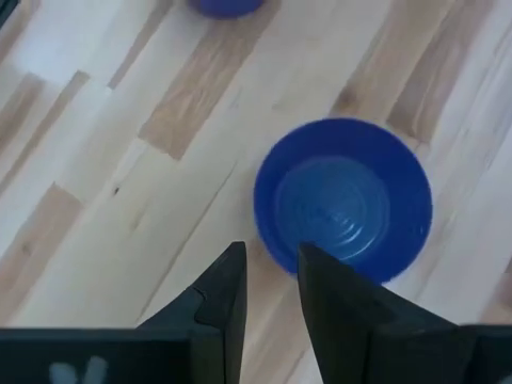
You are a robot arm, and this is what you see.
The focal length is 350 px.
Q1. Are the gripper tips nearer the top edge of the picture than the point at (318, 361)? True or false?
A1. true

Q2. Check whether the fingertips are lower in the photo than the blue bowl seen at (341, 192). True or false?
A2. true

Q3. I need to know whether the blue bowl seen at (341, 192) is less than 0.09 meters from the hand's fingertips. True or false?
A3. false

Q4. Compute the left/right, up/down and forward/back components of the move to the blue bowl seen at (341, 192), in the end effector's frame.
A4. 0.072 meters to the right, 0.041 meters down, 0.164 meters forward

